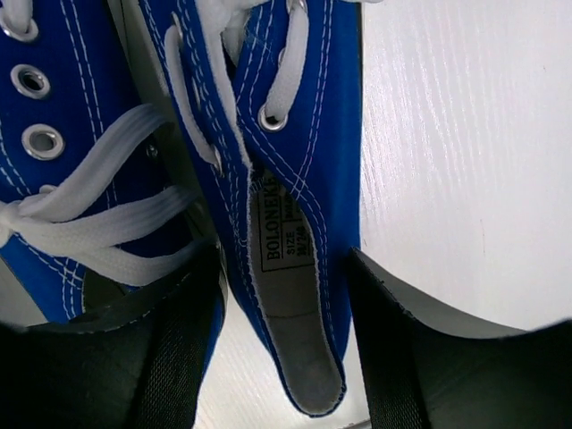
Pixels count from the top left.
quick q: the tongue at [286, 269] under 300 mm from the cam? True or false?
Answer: True.
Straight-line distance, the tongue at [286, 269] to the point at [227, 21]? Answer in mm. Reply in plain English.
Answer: A straight line from the tongue at [286, 269] to the point at [227, 21] would be 113 mm long.
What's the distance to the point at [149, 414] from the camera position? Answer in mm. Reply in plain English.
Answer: The range from the camera to the point at [149, 414] is 78 mm.
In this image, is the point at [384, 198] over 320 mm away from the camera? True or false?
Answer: False.
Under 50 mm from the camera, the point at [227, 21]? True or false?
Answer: False.
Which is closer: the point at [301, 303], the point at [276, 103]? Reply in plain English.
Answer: Of the two, the point at [301, 303] and the point at [276, 103], the one nearest the camera is the point at [276, 103].
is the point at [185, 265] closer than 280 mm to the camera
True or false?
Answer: True.
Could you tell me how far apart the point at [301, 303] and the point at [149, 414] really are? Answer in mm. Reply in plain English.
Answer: The 3D distance between the point at [301, 303] and the point at [149, 414] comes to 104 mm.
